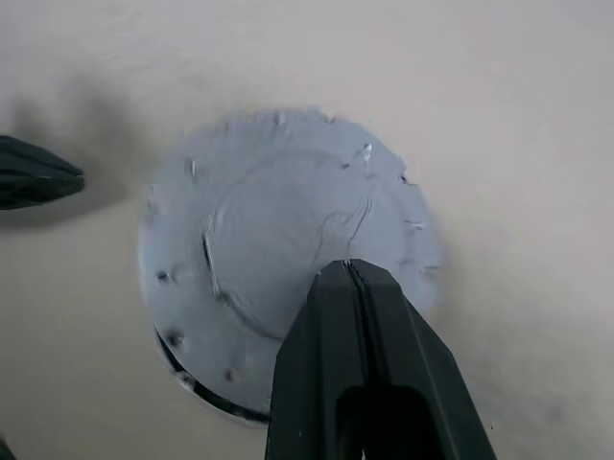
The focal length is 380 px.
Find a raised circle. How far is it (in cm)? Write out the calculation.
Position in the image: (279, 241)
Endpoints: (155, 328), (401, 160)
Apparent size = √((401 - 155)² + (328 - 160)²) = 298 px
Physical size ≈ 8.6 cm
Depth = focal length × physical size / apparent size = 380 × 8.6 / 298 = 11.0 cm
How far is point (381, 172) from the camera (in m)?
0.116
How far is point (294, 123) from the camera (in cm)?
11.9
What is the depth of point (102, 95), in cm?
21.6
